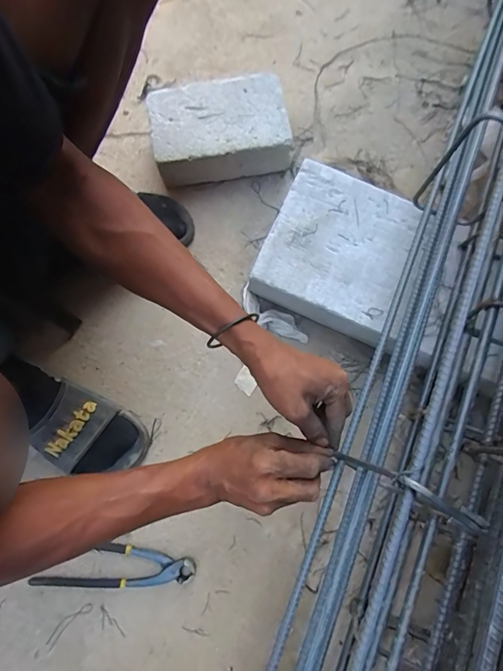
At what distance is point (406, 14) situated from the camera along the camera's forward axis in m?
0.676

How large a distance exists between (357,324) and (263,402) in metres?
0.172

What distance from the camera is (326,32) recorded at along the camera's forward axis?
2.200ft

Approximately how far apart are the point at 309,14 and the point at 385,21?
13.2 cm

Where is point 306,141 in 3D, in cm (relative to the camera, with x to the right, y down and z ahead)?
(8.9, -31.5, 63.8)

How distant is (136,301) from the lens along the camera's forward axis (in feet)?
1.931

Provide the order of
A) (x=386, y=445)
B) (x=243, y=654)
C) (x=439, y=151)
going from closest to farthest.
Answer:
(x=386, y=445) < (x=243, y=654) < (x=439, y=151)

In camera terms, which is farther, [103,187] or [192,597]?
[192,597]

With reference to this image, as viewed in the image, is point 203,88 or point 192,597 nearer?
point 192,597

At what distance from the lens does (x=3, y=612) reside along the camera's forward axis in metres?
0.507

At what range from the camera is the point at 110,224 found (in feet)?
1.149

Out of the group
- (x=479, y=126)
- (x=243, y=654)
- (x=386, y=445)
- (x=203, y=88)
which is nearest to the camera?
(x=479, y=126)

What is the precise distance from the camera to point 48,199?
0.337 metres

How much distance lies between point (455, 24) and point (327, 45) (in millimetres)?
224

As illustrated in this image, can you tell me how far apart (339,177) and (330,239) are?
3.70 inches

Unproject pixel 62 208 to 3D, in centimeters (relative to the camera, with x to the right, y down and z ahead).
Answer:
(-16.5, -11.1, 34.2)

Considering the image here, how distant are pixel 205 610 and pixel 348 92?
31.74 inches

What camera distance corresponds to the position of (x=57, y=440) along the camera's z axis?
1.651ft

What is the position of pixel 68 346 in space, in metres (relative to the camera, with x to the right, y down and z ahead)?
(-0.269, 0.016, 0.578)

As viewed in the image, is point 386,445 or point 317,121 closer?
point 386,445

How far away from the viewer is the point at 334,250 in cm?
53.1

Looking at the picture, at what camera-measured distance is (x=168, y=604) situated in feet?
1.672

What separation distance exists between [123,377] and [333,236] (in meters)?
0.359
